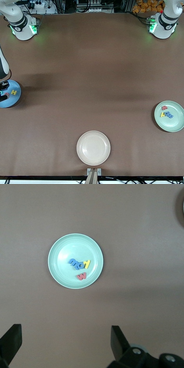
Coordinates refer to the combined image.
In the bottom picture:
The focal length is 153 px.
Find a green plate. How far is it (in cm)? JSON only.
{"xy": [63, 246], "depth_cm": 56.5}
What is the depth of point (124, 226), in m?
0.560
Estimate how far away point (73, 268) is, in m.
0.574
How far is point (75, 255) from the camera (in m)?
0.569
